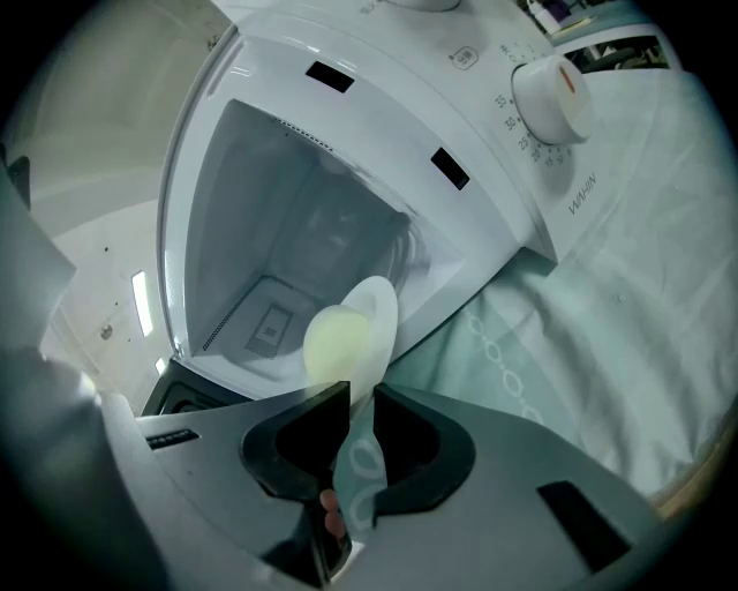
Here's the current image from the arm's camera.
Operator: Does the surface at (438, 281) fall at a range of less than 9.6 in from the camera?
[1] Yes [2] No
Robot: 1
Operator: I need to know which of the surface at (399, 404) and the surface at (292, 167) is farther from the camera.
[1] the surface at (399, 404) [2] the surface at (292, 167)
Robot: 2
Operator: Is the surface at (347, 256) in front of the surface at (423, 173), as seen from the camera?
[1] No [2] Yes
Robot: 1
Operator: distance camera the surface at (251, 307)
[1] 1.8 in [2] 6.4 in [3] 3.4 in [4] 12.1 in
Robot: 4
Operator: Please tell me the depth of the surface at (265, 386) as seen from the camera.
[1] 5.2 in [2] 8.5 in [3] 3.2 in [4] 13.9 in
Robot: 2
